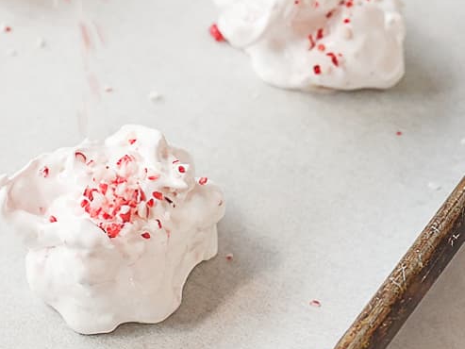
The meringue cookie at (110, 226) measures 4.3 cm across.
